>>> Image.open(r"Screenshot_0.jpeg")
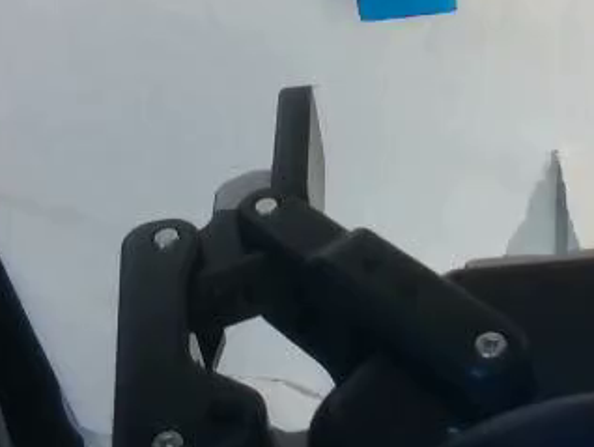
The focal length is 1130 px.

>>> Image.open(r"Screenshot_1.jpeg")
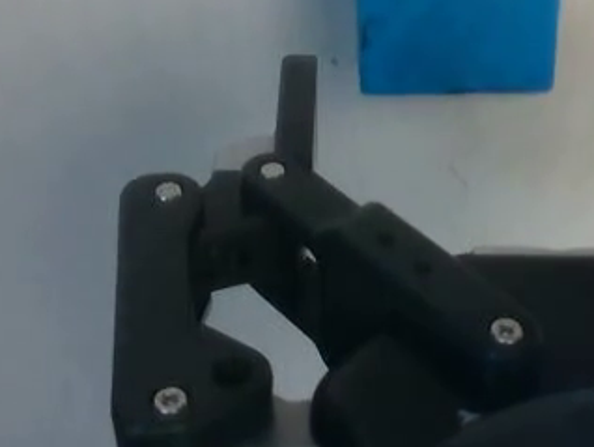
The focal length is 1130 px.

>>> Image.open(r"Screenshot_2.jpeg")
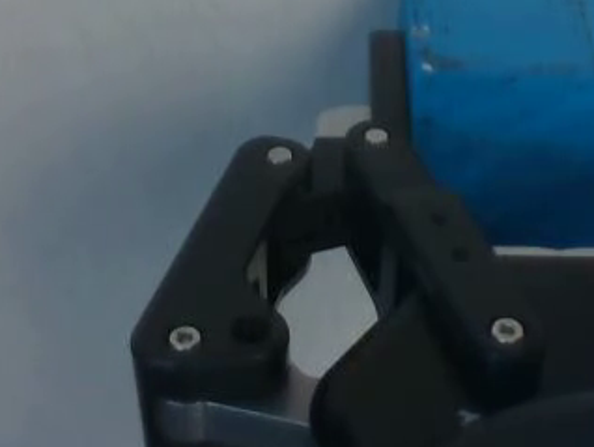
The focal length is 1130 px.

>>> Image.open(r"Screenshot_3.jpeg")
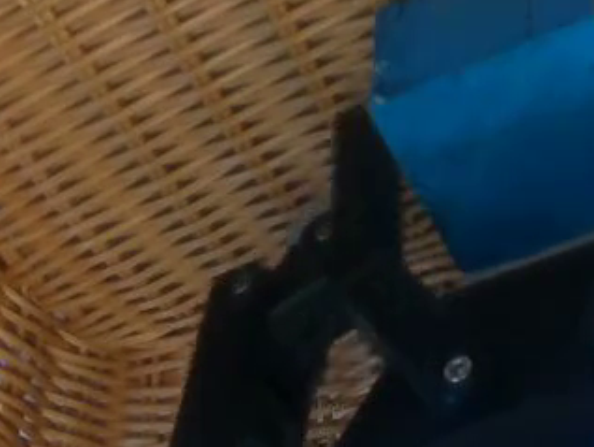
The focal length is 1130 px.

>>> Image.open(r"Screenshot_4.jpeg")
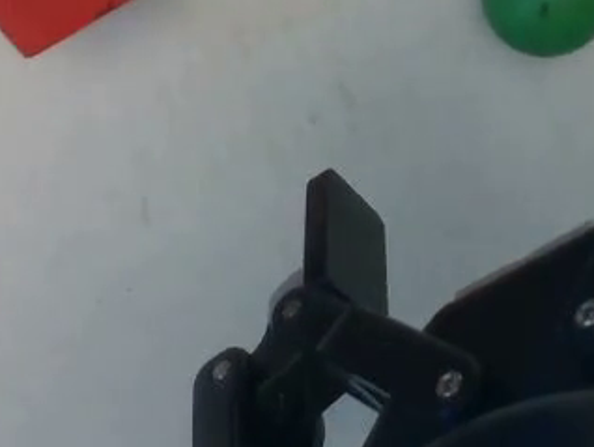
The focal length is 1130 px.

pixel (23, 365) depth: 52.3 cm
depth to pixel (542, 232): 44.3 cm
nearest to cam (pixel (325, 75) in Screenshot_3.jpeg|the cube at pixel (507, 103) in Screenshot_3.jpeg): the cube at pixel (507, 103) in Screenshot_3.jpeg
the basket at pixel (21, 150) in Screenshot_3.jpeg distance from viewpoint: 31.0 cm
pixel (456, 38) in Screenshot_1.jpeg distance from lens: 27.5 cm
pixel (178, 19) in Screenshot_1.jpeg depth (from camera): 33.5 cm
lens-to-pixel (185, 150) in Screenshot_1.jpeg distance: 36.1 cm
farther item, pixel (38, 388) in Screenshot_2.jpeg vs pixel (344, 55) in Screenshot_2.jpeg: pixel (38, 388) in Screenshot_2.jpeg
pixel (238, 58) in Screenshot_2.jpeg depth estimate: 28.4 cm
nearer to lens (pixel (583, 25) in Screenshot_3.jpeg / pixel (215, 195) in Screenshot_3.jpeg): pixel (583, 25) in Screenshot_3.jpeg
